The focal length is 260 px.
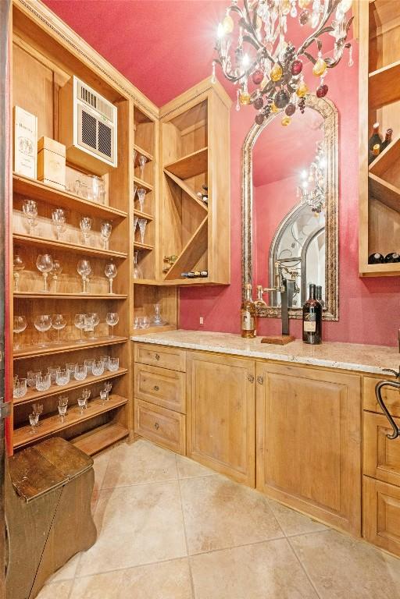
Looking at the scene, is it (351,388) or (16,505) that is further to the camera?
(351,388)

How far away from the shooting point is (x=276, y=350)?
1626mm

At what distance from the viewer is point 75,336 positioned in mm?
2176

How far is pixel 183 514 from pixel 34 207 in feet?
7.03

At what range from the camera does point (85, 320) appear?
213 cm

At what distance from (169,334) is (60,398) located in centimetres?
100

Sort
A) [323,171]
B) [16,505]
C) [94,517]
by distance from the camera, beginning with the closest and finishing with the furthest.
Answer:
[16,505] < [94,517] < [323,171]

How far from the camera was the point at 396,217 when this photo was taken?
1722 millimetres

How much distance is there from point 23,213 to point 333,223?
2.20 meters

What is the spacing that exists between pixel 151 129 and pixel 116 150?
65 cm

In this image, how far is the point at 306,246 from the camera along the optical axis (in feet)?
6.65

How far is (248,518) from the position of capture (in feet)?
4.89

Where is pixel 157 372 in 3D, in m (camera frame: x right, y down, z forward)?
(-0.35, 0.60, 2.14)

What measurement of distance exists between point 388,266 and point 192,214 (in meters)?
1.82

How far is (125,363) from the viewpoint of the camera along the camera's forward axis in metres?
2.31

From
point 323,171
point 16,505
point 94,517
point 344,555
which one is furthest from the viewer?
point 323,171

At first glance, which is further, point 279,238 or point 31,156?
point 279,238

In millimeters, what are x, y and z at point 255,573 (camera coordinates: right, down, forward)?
(250, 1248, 1195)

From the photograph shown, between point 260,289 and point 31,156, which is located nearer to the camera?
point 31,156

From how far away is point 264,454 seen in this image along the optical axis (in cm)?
161

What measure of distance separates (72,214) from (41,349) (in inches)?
43.8

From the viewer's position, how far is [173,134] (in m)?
2.71

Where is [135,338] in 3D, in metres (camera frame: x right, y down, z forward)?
(-0.55, 0.33, 2.26)
